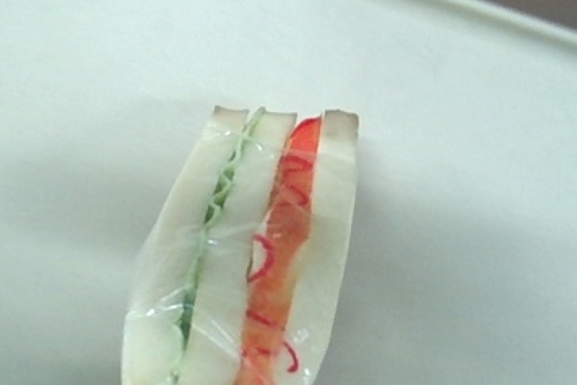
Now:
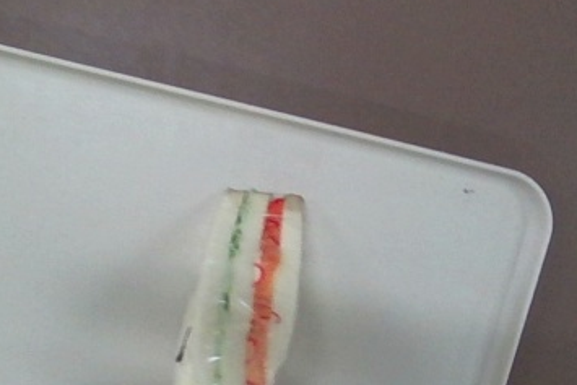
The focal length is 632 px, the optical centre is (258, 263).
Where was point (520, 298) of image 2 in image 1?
out of view
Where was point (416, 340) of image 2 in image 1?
[558, 351]
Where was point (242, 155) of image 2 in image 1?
[320, 45]
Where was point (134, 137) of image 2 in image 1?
[141, 3]
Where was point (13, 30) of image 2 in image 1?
out of view
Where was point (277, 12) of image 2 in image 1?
out of view
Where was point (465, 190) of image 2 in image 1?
out of view
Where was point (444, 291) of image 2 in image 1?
out of view
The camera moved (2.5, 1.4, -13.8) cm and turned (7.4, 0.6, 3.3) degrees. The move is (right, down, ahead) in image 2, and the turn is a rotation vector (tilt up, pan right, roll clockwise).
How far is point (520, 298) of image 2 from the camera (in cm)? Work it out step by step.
Same point in image 1: out of view, so can't triangulate
Depth ≈ 38.9 cm
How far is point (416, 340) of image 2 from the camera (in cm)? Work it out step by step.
Same point in image 1: (558, 351)
Lens distortion: small
With the camera's turn undone = (558, 351) rotated by (-7.4, -0.6, -3.3) degrees = (564, 418)
Shift in x = 564 - 416 = 148 px
Pixels from centre = 564 - 258 = 306 px
Depth = (focal length × move right - pixels from centre × move ahead) / shift = (632 × 2.5 - 306 × (-13.8)) / 148 = (1580 - (-4222.8)) / 148 = 5802.8 / 148 = 39.2 cm
